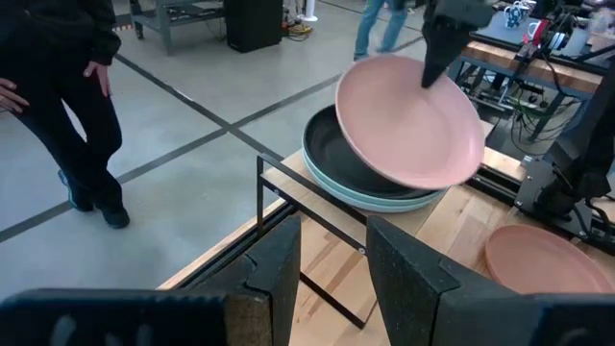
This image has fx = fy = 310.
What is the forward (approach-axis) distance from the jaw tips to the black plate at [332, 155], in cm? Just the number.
30.4
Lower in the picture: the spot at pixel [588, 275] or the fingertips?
the spot at pixel [588, 275]
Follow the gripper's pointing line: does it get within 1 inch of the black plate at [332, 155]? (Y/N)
N
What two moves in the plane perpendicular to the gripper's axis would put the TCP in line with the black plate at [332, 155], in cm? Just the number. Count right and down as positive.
(1.9, 6.1)
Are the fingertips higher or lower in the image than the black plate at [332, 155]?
lower
